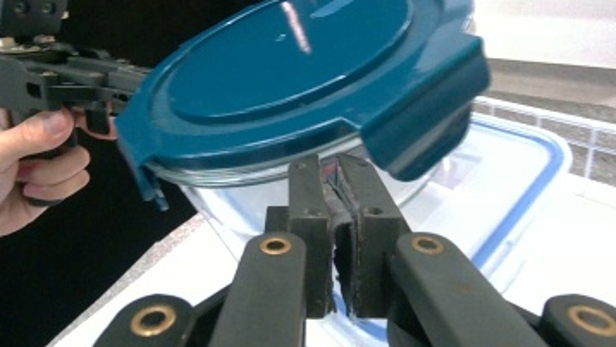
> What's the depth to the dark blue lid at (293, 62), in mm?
127 millimetres
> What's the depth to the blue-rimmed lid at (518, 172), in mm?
162 millimetres
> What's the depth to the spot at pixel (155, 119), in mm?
143 millimetres
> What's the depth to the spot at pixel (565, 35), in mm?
1430 millimetres
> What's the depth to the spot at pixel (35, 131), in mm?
244 millimetres
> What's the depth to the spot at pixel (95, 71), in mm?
243 millimetres
